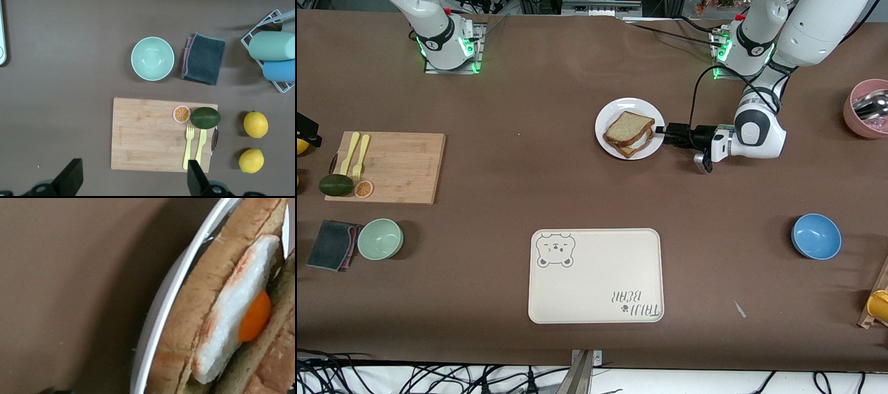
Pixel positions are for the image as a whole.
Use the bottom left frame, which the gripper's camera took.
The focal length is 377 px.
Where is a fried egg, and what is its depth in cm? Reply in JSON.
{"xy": [241, 310], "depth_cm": 19.8}
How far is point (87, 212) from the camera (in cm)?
13.9
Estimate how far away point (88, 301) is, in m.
0.15
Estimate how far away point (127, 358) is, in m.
0.19
